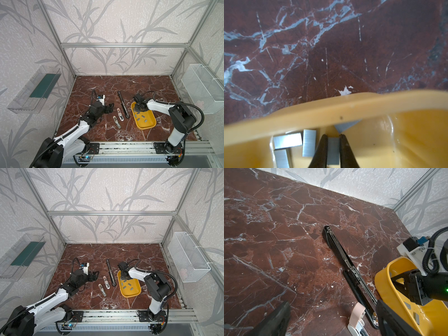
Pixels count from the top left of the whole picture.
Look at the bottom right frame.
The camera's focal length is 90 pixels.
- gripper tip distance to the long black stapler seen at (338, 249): 7.3 inches.
